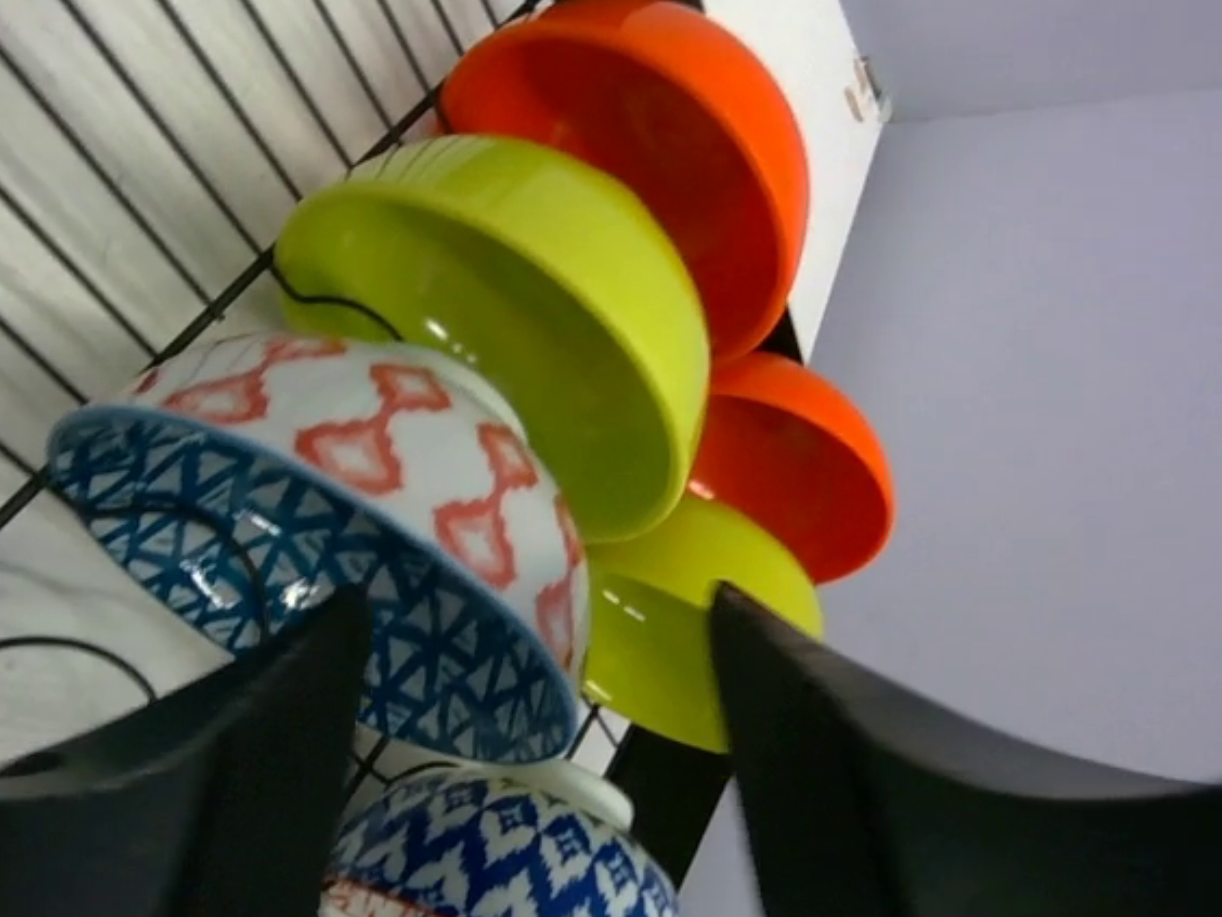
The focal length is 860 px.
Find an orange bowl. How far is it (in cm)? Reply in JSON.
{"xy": [670, 128], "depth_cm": 23.6}
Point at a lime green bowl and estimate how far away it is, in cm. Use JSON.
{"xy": [529, 313], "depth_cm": 22.0}
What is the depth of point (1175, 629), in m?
0.401
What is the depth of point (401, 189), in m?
0.166
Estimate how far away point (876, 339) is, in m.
0.540
